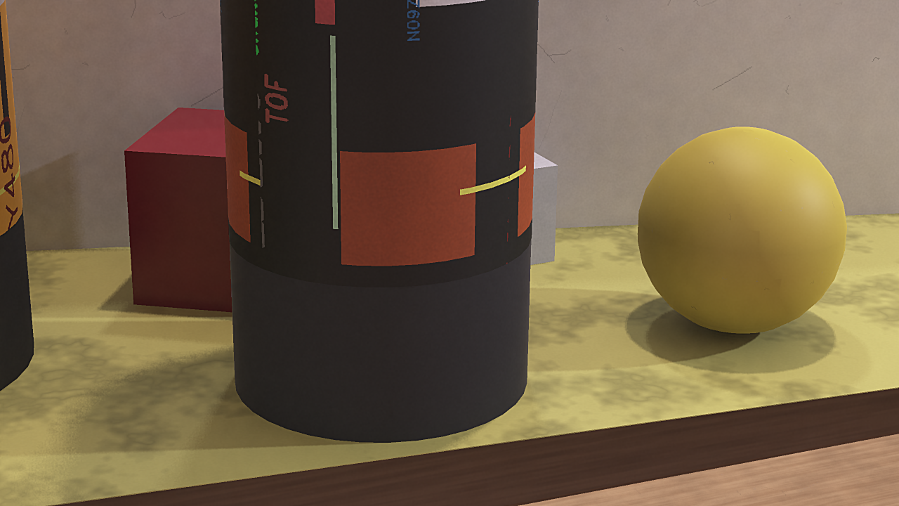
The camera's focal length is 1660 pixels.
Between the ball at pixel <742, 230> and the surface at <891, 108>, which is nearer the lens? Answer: It's the ball at pixel <742, 230>.
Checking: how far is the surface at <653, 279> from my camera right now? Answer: That's 45.3 centimetres.
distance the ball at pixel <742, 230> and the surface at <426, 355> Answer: That's roughly 9.4 centimetres.
